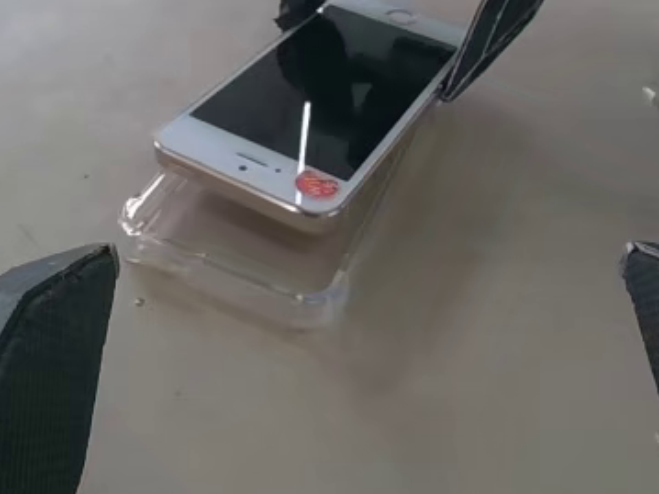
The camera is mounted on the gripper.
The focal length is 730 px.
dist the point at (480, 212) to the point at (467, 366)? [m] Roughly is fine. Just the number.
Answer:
0.06
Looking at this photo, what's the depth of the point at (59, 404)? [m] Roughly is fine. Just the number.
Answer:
0.08
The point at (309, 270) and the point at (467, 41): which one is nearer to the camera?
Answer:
point at (309, 270)
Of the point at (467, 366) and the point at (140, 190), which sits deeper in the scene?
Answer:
point at (140, 190)
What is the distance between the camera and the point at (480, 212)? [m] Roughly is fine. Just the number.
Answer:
0.21
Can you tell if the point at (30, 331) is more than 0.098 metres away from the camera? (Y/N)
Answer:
N
